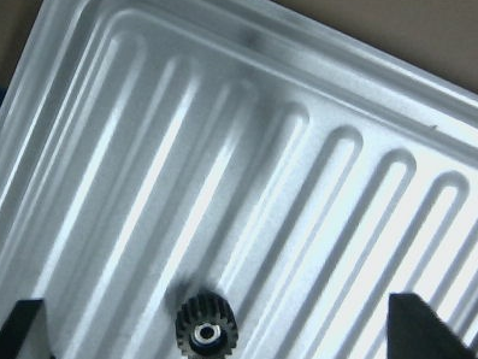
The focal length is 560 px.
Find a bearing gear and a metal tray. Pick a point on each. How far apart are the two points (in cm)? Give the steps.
Bearing gear: at (206, 324), depth ≈ 19.6 cm
Metal tray: at (195, 137), depth ≈ 19.4 cm
Gap in the image plane ≈ 6.6 cm
Depth gap = 19.6 - 19.4 = 0.2 cm
Straight-line distance = sqrt(gap in the image plane^2 + depth gap^2) = sqrt(6.6^2 + 0.2^2) = 6.6 cm
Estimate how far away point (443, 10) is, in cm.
18.5
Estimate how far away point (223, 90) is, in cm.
19.1
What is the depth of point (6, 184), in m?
0.199
